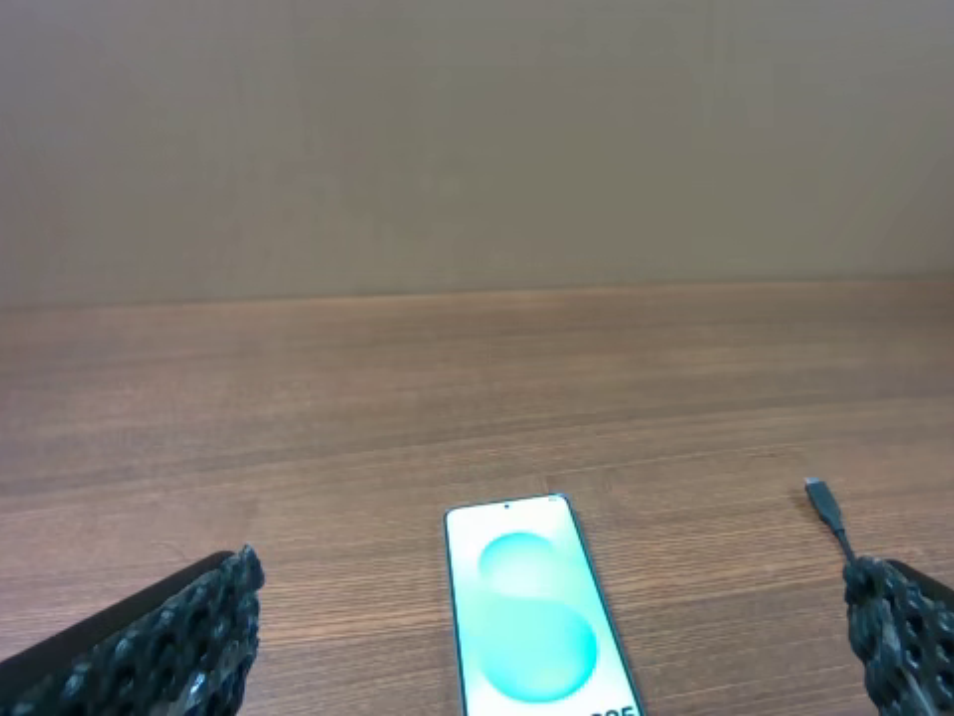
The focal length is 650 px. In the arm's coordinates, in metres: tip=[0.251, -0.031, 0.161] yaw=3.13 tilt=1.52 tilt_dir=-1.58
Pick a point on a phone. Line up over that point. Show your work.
Phone: at (535, 635)
Going straight down, the gripper lands: below the image
Offset right in the image ~ -0.006 m
Offset up in the image ~ 0.121 m
Image right, in the arm's axes = (cos(yaw), sin(yaw)) = (cos(3.13), sin(3.13)) = (-1.000, 0.012)
Image up, in the arm's axes = (-sin(yaw), cos(yaw)) = (-0.012, -1.000)
Move = offset right * image right + offset up * image up = -0.006 * (-1.000, 0.012) + 0.121 * (-0.012, -1.000) = (0.005, -0.121) m
New position = tip + move = (0.251, -0.031) + (0.005, -0.121) = (0.256, -0.152) m
Length of the move = sqrt(0.005**2 + (-0.121)**2) = 0.121 m
Lined up to begin with (within 0.02 m)? 0.121 >= 0.02, so no
